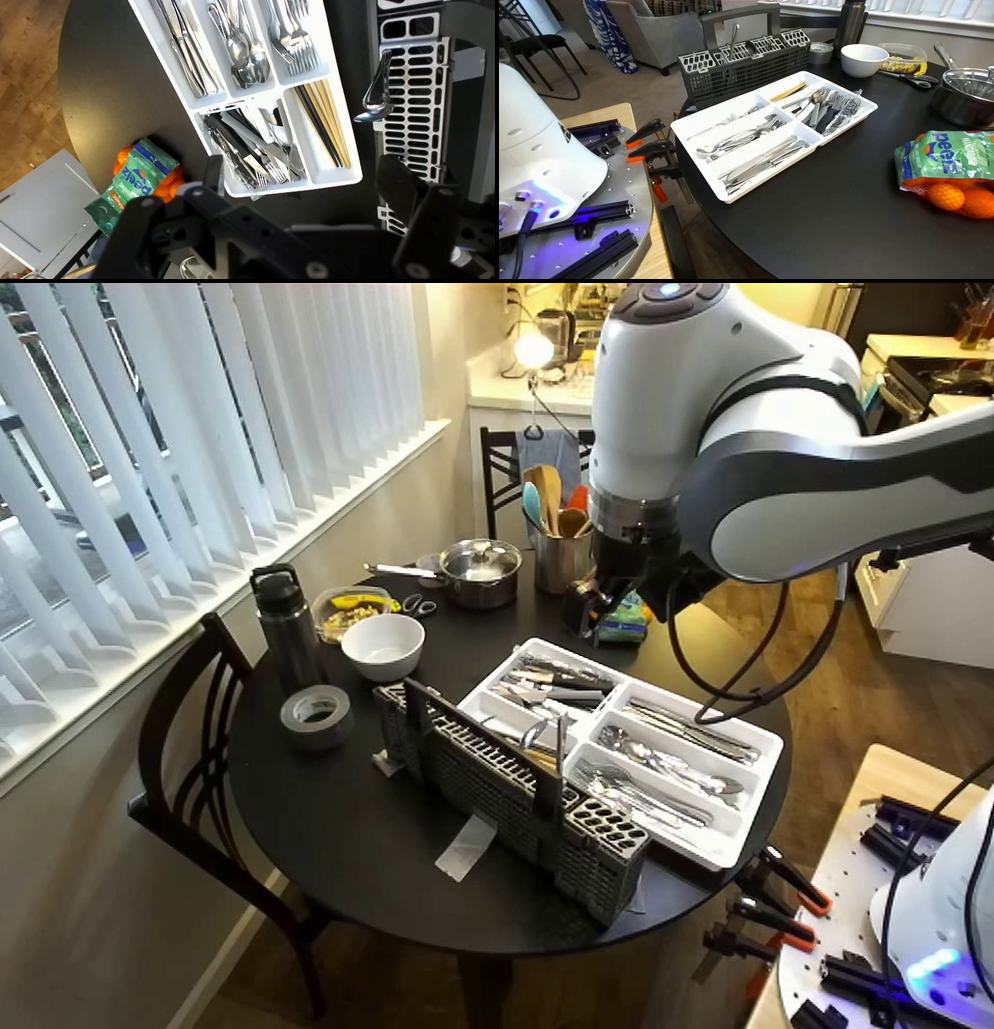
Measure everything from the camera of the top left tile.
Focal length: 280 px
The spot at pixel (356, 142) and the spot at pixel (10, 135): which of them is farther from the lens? The spot at pixel (10, 135).
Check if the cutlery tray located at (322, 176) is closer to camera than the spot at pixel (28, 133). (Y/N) Y.
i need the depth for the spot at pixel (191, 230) Around 115 mm.
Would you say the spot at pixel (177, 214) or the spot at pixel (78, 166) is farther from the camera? The spot at pixel (78, 166).
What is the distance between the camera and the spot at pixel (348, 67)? Around 475 mm.
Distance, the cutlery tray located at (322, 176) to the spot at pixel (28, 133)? Around 2199 mm.
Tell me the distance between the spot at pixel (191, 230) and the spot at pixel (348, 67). Around 437 mm.
